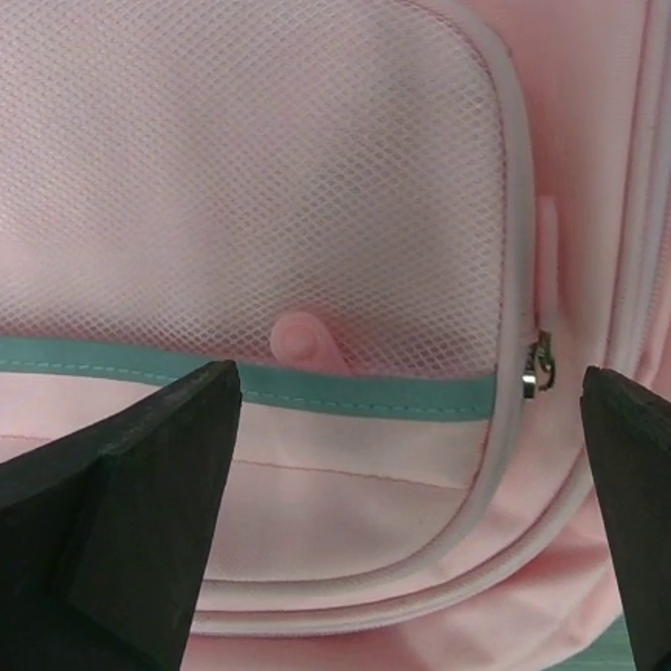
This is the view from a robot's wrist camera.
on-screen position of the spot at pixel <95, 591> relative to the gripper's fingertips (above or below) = below
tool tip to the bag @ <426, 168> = 4.7 cm
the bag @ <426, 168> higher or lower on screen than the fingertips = higher
